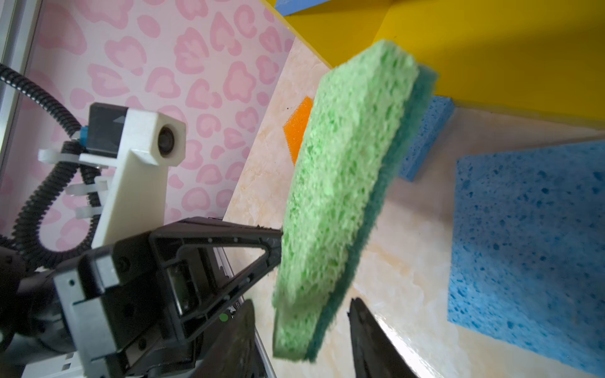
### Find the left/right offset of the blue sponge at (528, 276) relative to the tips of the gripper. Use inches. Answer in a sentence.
The lateral move that lines the hand up with the blue sponge at (528, 276) is 5.7 inches right.

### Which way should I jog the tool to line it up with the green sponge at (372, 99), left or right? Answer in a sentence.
To reach the green sponge at (372, 99), the hand has to go right.

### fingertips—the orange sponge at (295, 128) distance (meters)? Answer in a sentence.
The distance separating the orange sponge at (295, 128) from the fingertips is 0.302 meters.

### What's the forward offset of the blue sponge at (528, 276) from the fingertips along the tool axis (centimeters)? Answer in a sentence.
Depth-wise, along the approach, the blue sponge at (528, 276) lies in front of the fingers by 3.2 centimeters.

